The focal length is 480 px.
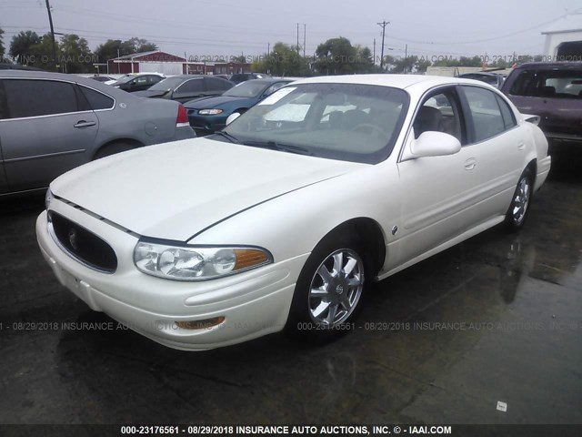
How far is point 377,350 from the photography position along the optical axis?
9.00 feet

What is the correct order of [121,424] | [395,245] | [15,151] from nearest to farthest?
[121,424]
[395,245]
[15,151]

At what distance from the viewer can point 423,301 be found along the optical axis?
3.34 metres

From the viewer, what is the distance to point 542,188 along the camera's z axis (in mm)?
6750

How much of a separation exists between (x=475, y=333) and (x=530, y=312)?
57 centimetres

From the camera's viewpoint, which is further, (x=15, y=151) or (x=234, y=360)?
(x=15, y=151)

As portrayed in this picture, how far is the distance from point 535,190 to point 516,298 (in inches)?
77.0

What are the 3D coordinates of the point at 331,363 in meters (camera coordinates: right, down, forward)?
(0.22, 0.78, 2.60)

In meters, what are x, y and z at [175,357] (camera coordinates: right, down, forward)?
(-0.64, 0.77, 2.66)

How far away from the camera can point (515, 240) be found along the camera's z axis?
15.1 feet

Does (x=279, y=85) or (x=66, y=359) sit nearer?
(x=66, y=359)

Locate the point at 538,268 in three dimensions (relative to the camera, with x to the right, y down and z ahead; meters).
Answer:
(2.06, 0.41, 4.01)

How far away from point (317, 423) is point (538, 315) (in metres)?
1.86

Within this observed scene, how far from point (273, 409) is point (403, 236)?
1.36 metres

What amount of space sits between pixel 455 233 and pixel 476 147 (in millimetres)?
690

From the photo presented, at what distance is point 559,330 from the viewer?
303cm

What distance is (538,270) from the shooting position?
396cm

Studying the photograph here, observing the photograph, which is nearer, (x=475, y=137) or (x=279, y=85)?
(x=475, y=137)

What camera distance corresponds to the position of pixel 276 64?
45.4 m

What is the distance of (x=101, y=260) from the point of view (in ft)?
7.77

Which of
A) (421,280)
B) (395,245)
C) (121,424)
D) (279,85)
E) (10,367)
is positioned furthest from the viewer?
(279,85)

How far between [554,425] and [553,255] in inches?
96.8

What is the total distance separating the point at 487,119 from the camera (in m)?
4.04
